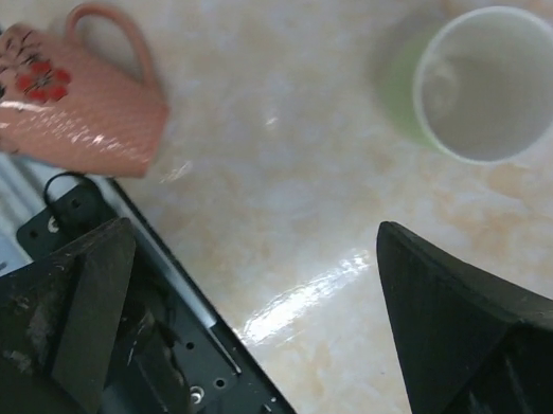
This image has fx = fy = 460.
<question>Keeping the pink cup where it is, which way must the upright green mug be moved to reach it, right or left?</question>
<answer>left</answer>
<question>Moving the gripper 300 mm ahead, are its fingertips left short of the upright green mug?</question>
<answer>nope</answer>
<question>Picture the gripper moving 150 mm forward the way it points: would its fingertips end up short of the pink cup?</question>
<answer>nope</answer>
